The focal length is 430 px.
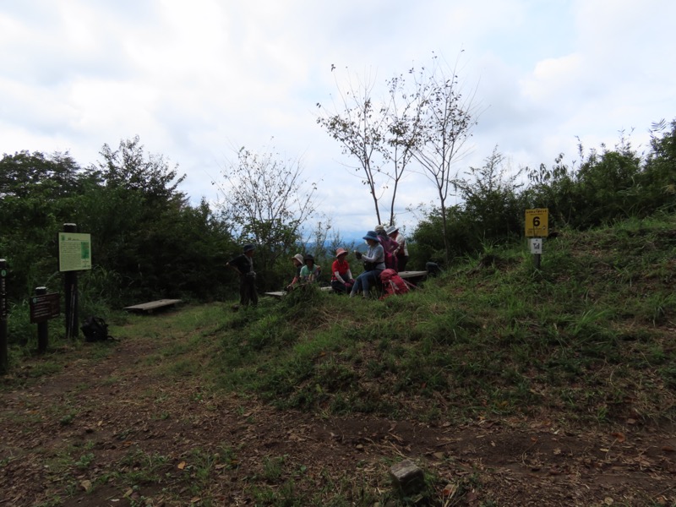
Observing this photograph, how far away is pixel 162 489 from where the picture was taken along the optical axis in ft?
8.68

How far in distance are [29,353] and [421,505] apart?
590 cm

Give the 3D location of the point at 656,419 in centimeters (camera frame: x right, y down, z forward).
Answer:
(220, 115, 300)

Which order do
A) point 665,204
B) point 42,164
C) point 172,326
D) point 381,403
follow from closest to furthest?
point 381,403
point 665,204
point 172,326
point 42,164

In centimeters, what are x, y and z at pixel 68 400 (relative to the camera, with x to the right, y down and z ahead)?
(-269, 147, 433)

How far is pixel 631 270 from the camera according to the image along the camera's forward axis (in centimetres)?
510

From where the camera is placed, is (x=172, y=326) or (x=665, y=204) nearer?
(x=665, y=204)

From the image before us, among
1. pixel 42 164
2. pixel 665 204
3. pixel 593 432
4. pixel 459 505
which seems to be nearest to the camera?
pixel 459 505

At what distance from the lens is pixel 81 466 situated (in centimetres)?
299

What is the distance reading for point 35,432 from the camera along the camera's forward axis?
3627mm

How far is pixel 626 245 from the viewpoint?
224 inches

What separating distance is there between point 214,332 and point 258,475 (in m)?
4.04

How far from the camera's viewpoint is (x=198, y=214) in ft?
46.7

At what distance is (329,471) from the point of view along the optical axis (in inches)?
107

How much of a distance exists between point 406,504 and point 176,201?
1584cm

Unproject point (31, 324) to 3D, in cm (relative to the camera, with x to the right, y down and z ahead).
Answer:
(-470, 108, 664)

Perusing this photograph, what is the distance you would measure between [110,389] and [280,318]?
2.07 m

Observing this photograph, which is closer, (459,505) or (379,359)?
(459,505)

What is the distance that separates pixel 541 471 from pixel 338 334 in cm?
254

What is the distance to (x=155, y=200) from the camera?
15219mm

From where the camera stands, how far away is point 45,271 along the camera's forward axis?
383 inches

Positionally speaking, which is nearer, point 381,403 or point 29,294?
point 381,403

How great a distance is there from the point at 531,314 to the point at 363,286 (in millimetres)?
2725
